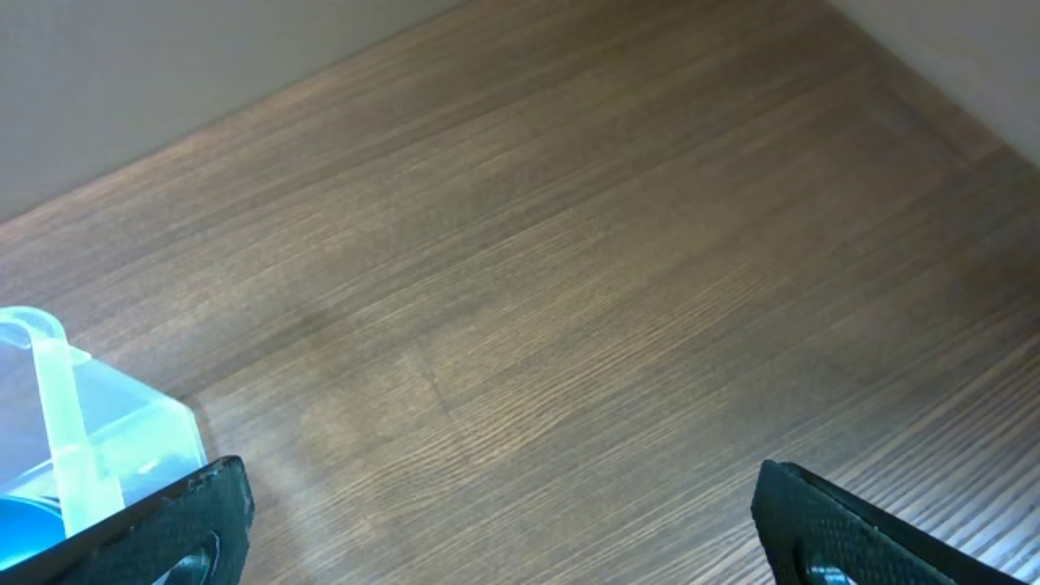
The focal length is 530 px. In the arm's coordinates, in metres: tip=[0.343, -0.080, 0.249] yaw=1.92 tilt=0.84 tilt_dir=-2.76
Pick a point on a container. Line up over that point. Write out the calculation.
Container: at (82, 441)
Where the gripper would land: (530, 510)
Offset right in the picture ≈ -0.198 m
Offset up in the picture ≈ 0.024 m
Picture right, in the arm's axes = (cos(yaw), sin(yaw)) = (cos(1.92), sin(1.92)) = (-0.342, 0.940)
Picture up, in the arm's axes = (-sin(yaw), cos(yaw)) = (-0.940, -0.342)
Move = offset right × picture right + offset up × picture up = -0.198 × (-0.342, 0.940) + 0.024 × (-0.940, -0.342) = (0.045, -0.194) m
Target = tip + move = (0.343, -0.080) + (0.045, -0.194) = (0.388, -0.274) m
Length of the move = √(0.045² + (-0.194)²) = 0.199 m
Lined up before the move (within 0.02 m)? 0.199 ≥ 0.02, so no
